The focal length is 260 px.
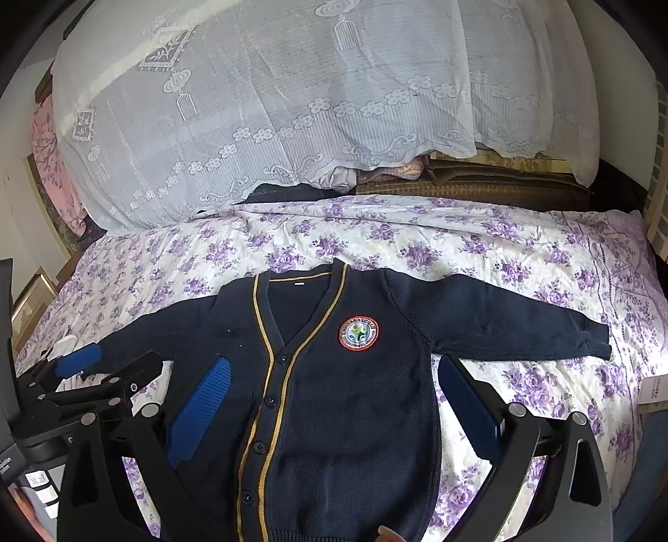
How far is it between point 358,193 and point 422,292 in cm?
34.4

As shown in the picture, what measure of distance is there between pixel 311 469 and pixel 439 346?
0.195m

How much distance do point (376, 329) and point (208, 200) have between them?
0.638 meters

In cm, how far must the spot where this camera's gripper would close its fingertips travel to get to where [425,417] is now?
16.1

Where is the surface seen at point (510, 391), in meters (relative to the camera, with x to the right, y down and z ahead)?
(0.192, 0.120, 0.216)

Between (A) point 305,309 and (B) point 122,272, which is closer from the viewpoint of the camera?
(A) point 305,309

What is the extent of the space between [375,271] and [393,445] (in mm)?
251

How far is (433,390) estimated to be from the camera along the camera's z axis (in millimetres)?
241

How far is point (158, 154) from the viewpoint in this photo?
55.8 centimetres

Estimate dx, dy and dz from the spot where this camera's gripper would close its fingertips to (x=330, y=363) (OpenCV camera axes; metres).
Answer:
(-0.008, 0.058, 0.161)

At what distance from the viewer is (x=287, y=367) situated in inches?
11.55

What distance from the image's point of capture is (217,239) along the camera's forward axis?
0.526 meters

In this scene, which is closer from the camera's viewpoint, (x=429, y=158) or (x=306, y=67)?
(x=306, y=67)

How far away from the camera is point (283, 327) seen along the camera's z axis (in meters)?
0.353

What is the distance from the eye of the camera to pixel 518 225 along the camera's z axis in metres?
0.343

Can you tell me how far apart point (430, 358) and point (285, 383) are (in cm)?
16.7

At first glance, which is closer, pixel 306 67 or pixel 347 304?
pixel 347 304

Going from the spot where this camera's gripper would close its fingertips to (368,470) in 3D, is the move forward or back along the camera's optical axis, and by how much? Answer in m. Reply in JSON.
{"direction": "forward", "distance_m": 0.060}

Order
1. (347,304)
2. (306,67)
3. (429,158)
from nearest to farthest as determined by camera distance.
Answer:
1. (347,304)
2. (306,67)
3. (429,158)

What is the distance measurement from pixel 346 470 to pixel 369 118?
60.4 cm

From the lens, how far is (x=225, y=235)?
0.530 m

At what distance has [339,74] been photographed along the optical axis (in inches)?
16.39

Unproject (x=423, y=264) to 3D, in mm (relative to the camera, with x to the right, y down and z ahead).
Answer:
(133, -28, 378)

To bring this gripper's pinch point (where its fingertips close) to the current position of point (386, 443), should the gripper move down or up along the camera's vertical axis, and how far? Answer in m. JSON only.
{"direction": "down", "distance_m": 0.118}

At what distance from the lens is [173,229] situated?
61.2cm

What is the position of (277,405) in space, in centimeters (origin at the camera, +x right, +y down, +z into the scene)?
(-6.5, 13.5, 25.5)

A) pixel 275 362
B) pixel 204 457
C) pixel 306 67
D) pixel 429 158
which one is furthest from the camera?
pixel 429 158
